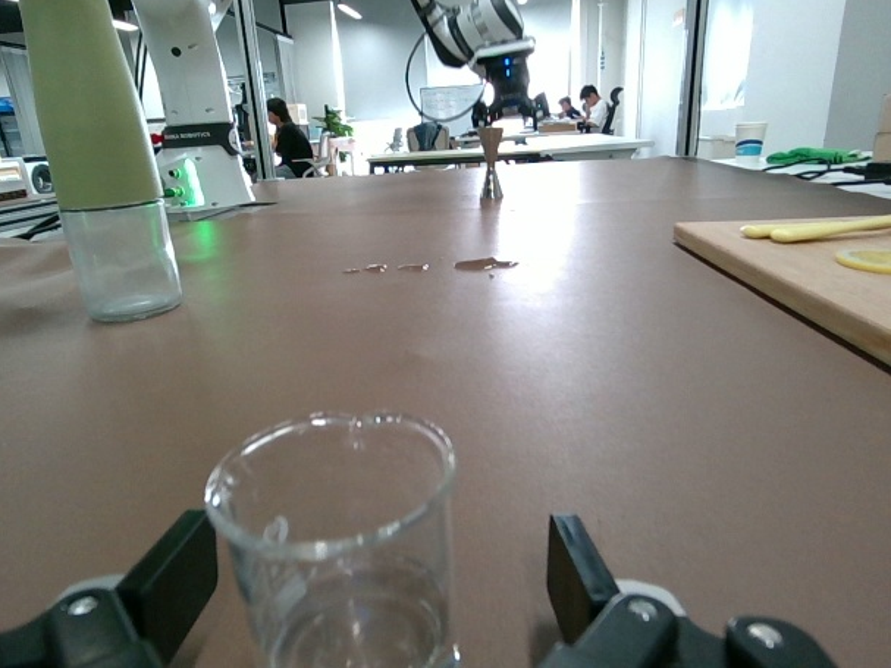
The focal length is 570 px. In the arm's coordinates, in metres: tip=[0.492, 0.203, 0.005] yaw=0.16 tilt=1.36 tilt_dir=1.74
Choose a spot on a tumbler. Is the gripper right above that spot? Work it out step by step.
Tumbler: at (336, 552)
Going straight down, the gripper lands at: (392, 565)
Error right in the image ≈ -0.010 m
Error up in the image ≈ -0.024 m (as if seen from straight overhead; perspective puts the point's pixel above the landing spot)
Image right, in the arm's axes = (cos(yaw), sin(yaw)) = (cos(0.16), sin(0.16)) = (0.987, 0.159)
Image up, in the arm's axes = (-sin(yaw), cos(yaw)) = (-0.159, 0.987)
Move = error right × image right + error up × image up = -0.010 × (0.987, 0.159) + (-0.024) × (-0.159, 0.987) = (-0.006, -0.025) m
Target = tip + move = (0.492, 0.203) + (-0.006, -0.025) = (0.486, 0.178) m
Length of the move = √((-0.006)² + (-0.025)²) = 0.026 m
Lined up (within 0.02 m)? 0.026 ≥ 0.02, so no
